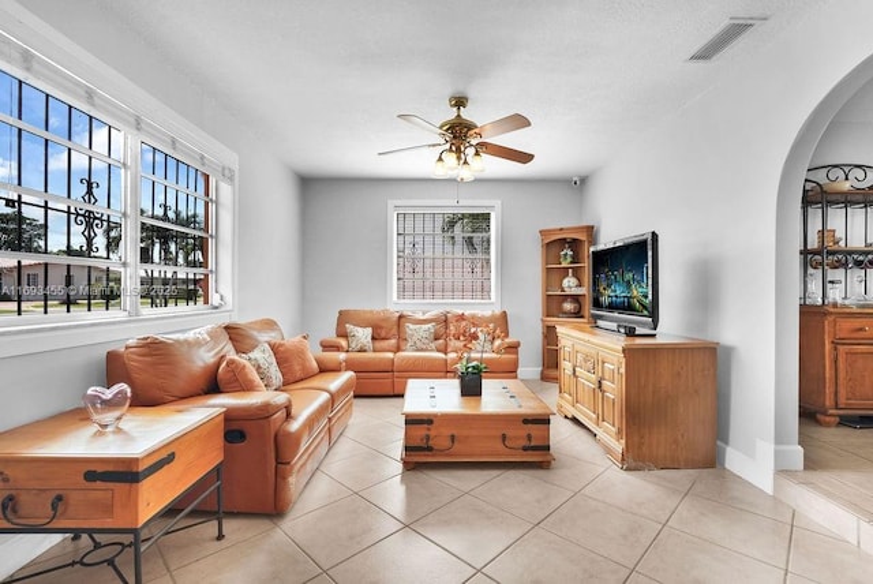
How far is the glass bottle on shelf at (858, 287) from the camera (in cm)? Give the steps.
Edges: (860, 272), (864, 302)
Physical size ≈ 26.4 cm
Size in pixels = √((864 - 860)² + (302 - 272)²) = 30 px
Focal length ≈ 420 px
Distance from the camera = focal length × physical size / size in pixels = 420 × 26.4 / 30 = 369.6 cm
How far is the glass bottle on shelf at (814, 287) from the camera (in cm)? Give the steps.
Edges: (811, 270), (812, 305)
Physical size ≈ 29.2 cm
Size in pixels = √((812 - 811)² + (305 - 270)²) = 35 px
Distance from the camera = focal length × physical size / size in pixels = 420 × 29.2 / 35 = 350.4 cm
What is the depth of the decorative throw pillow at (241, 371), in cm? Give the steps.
Edges: (217, 384), (264, 384)
Physical size ≈ 28.4 cm
Size in pixels = 264 - 217 = 47 px
Distance from the camera = focal length × physical size / size in pixels = 420 × 28.4 / 47 = 253.8 cm
